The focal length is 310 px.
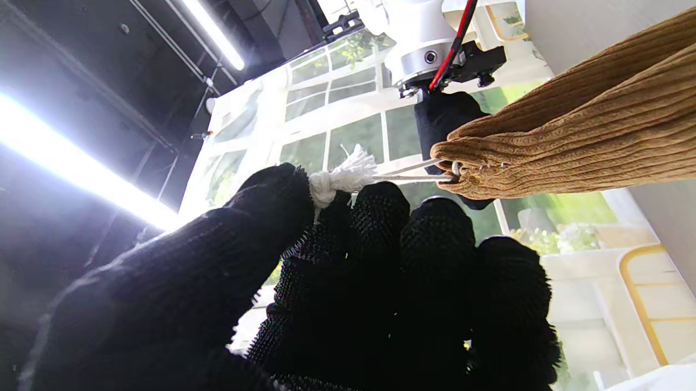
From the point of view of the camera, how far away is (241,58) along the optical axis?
11.778 ft

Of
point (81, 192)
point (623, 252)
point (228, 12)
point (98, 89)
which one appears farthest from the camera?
point (228, 12)

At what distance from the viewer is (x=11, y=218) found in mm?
1655

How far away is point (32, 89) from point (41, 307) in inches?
56.48

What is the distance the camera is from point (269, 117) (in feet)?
3.520

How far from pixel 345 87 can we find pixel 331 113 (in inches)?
4.47

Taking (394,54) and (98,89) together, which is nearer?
(394,54)

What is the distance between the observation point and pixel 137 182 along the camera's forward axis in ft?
7.600

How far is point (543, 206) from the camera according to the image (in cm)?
57.1

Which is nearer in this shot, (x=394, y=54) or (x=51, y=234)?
(x=394, y=54)

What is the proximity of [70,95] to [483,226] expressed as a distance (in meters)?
2.875

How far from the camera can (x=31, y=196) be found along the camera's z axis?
5.763ft

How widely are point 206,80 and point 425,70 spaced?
142.42 inches

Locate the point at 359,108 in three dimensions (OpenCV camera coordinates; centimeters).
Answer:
(3.2, -25.6, 91.4)

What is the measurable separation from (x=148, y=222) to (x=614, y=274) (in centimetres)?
240.3

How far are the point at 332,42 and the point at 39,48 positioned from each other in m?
2.336

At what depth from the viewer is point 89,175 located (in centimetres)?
170.4

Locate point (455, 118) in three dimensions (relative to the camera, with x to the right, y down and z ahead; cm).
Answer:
(11.0, -7.9, 32.2)

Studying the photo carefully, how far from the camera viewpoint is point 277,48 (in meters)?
3.973

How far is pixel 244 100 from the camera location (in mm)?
1229

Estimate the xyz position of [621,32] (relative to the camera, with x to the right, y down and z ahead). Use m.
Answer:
(0.396, -0.235, 0.458)

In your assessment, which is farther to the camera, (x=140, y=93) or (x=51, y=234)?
(x=140, y=93)

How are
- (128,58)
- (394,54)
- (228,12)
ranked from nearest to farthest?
(394,54)
(128,58)
(228,12)
